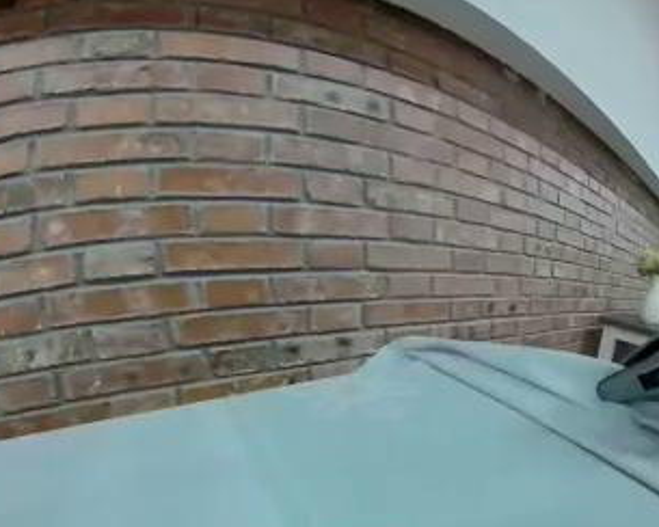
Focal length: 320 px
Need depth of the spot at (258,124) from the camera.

I'd say 56.8 centimeters.

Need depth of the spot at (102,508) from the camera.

I'd say 15.0 centimeters.

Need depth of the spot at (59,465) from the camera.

I'd say 18.8 centimeters.

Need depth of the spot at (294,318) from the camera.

I'd say 59.4 centimeters.

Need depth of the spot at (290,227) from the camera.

I'd say 59.1 centimeters.

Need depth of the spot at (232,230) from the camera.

I'd say 54.9 centimeters.

